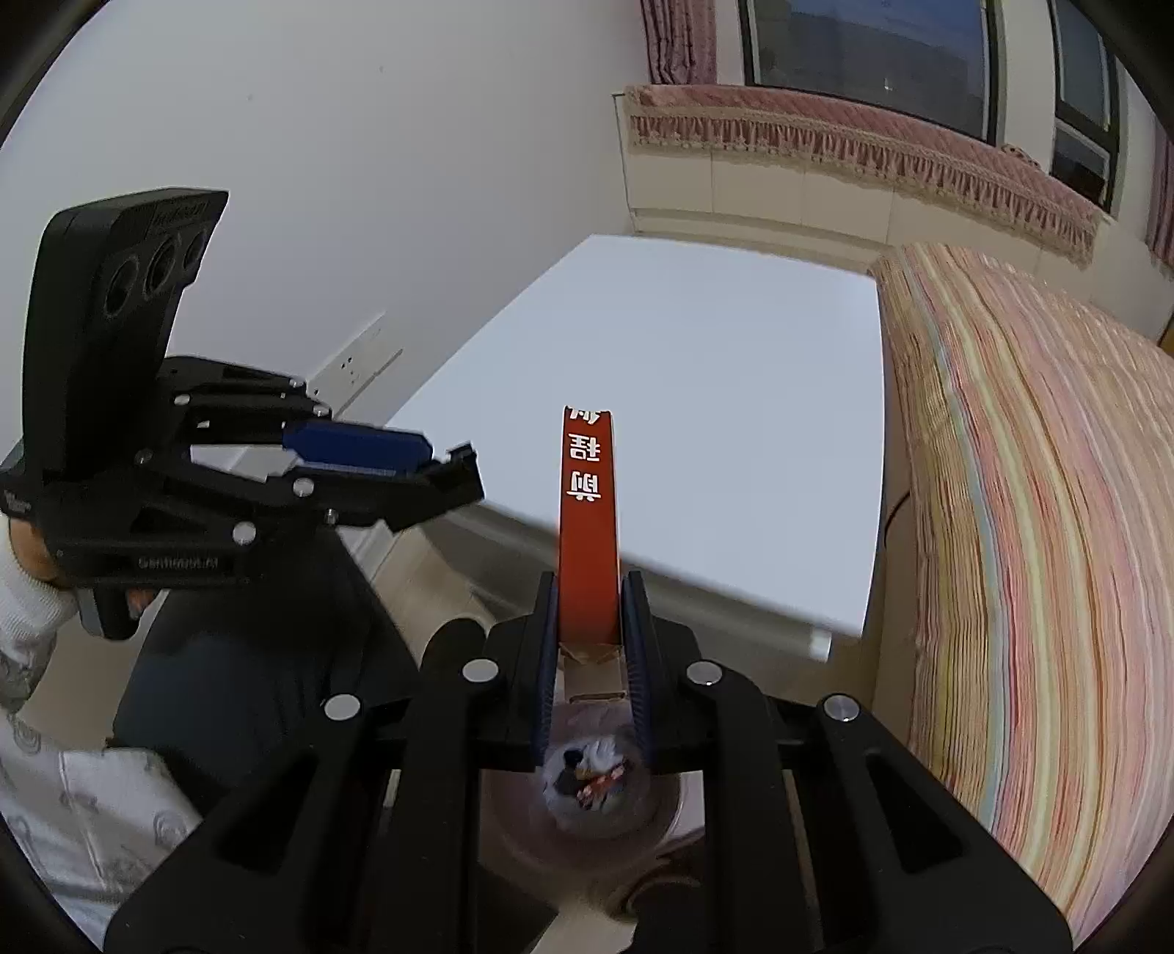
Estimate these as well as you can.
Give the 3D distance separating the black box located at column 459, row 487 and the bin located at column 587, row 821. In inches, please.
That's roughly 22.1 inches.
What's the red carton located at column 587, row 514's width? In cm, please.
Maybe 1.6 centimeters.
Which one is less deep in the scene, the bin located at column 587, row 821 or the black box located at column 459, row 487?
The black box is closer.
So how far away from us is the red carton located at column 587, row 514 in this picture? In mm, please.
Maybe 127 millimeters.
